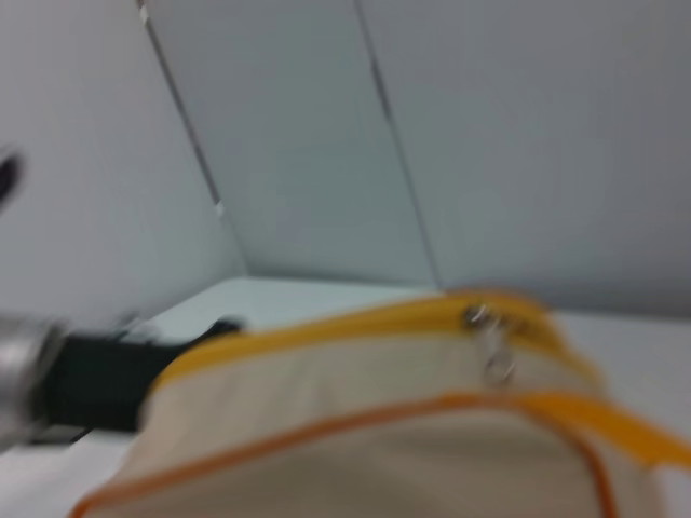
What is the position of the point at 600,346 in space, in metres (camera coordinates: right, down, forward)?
(0.162, 0.056, 0.430)

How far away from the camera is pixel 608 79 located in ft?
1.409

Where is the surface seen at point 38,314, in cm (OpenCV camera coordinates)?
(-36.9, 6.3, 77.5)

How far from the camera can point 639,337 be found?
0.424m

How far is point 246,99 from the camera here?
747mm

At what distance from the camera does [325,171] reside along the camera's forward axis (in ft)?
2.284

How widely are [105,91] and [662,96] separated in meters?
0.641

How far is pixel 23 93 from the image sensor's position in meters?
0.751

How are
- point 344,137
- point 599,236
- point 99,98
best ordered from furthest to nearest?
1. point 99,98
2. point 344,137
3. point 599,236

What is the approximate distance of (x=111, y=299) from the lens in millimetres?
826

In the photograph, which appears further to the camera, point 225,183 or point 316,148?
point 225,183

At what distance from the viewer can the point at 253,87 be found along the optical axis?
28.53 inches

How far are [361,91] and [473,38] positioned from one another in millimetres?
140

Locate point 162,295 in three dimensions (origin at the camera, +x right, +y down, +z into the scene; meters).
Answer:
(-0.251, 0.046, 0.865)

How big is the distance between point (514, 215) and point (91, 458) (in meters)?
0.387

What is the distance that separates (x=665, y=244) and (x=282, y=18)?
40.5cm

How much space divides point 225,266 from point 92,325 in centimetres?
18.9

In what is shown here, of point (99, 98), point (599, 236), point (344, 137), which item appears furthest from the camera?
point (99, 98)

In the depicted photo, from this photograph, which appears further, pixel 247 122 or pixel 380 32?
pixel 247 122

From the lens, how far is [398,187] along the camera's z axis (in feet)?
2.043

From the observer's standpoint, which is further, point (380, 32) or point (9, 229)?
point (9, 229)

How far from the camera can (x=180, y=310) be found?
823 millimetres

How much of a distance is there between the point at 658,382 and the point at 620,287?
132 mm
